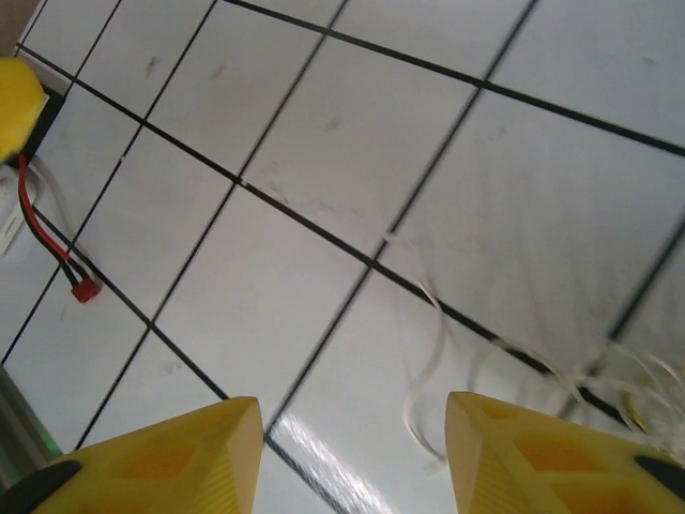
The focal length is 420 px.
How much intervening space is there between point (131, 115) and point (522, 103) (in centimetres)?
25.6

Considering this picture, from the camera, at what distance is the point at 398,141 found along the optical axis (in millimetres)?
211

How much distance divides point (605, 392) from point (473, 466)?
112 millimetres

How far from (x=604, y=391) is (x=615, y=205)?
73 millimetres

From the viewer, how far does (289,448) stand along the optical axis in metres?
0.200

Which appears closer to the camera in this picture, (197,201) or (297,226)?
(297,226)

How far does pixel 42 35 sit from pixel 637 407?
0.493m

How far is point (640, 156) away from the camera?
0.167m

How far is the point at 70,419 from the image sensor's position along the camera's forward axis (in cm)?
26.0

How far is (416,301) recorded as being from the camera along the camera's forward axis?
191 millimetres

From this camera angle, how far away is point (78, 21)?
0.347 meters

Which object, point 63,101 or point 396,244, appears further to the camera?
point 63,101

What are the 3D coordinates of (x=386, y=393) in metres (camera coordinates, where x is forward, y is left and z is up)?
(0.188, -0.020, -0.059)

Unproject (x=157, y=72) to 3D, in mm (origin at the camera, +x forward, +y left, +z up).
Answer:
(295, 130, 133)

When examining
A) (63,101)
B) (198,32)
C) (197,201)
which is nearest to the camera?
(197,201)

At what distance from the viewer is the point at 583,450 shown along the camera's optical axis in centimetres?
6.6

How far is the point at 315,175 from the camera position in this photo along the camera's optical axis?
0.226m
